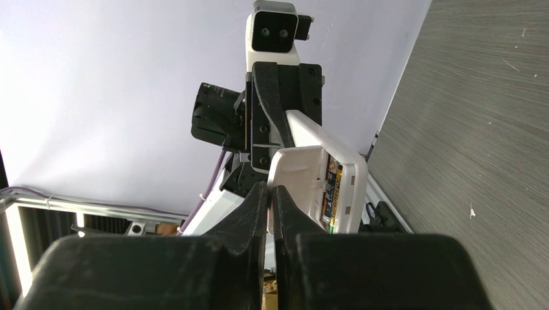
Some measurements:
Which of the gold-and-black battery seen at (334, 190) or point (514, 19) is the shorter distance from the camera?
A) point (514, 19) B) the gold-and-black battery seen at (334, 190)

B

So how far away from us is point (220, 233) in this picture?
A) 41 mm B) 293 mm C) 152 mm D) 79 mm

D

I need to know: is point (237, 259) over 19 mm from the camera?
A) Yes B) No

A

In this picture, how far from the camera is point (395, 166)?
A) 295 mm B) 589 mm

B

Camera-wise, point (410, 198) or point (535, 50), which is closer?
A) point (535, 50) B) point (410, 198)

A

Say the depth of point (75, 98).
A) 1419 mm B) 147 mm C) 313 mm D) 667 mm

D

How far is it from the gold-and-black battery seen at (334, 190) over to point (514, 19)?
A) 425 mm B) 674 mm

A

